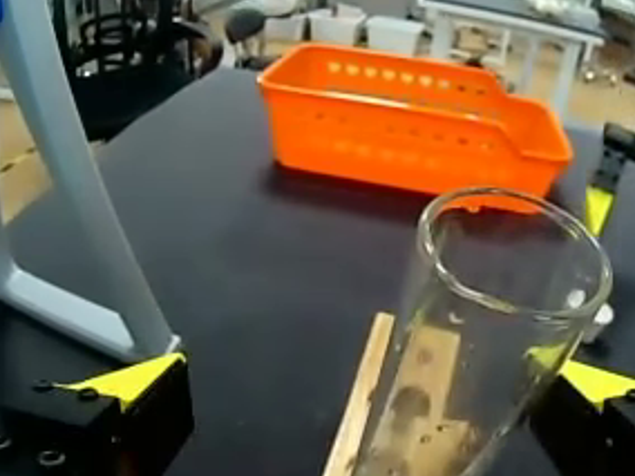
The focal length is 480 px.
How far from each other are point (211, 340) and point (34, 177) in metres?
1.96

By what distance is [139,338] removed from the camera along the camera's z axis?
0.822 feet

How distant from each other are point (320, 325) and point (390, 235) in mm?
113

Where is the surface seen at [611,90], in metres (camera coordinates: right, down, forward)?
(2.419, -1.176, 3.237)

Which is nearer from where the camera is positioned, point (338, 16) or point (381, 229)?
point (381, 229)

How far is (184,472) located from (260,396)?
6.4cm

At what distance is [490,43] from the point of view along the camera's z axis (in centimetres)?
374.1

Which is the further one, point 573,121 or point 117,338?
point 573,121

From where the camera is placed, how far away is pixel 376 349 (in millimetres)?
187

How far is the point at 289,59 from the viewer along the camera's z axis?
465 millimetres

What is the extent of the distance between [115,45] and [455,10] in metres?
1.22

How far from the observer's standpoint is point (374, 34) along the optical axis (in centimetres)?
334.6

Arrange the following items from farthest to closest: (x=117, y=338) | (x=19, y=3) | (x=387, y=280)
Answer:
(x=387, y=280)
(x=117, y=338)
(x=19, y=3)

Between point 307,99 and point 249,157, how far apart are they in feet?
0.34

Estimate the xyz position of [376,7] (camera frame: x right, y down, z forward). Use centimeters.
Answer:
(45.0, -181.5, 342.0)

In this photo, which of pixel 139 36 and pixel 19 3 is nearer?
pixel 19 3

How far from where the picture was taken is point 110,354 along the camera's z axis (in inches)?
10.68

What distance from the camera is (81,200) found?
0.20 meters

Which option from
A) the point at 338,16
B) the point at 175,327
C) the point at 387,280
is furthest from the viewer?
the point at 338,16

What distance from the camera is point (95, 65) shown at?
5.177 feet

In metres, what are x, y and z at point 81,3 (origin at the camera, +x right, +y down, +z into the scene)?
(-0.881, -0.819, 1.419)

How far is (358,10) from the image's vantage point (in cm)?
347.6

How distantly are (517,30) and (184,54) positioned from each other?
1185mm
